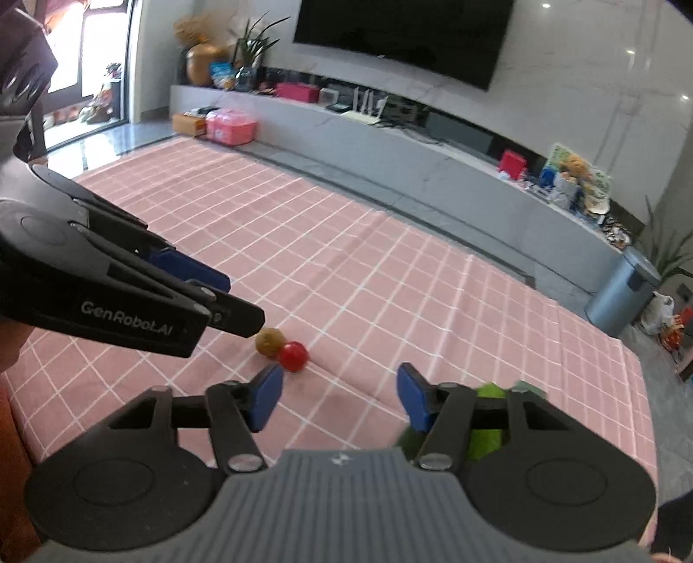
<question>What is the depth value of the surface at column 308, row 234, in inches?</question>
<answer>17.9in</answer>
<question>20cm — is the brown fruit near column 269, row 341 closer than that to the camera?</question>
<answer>No</answer>
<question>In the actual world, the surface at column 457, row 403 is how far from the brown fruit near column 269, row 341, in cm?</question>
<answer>21.7cm</answer>
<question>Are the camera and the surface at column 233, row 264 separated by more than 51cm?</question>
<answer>No</answer>
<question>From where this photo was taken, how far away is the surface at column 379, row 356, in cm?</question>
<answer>32.0cm</answer>
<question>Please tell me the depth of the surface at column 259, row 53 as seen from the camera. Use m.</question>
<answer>1.674m</answer>
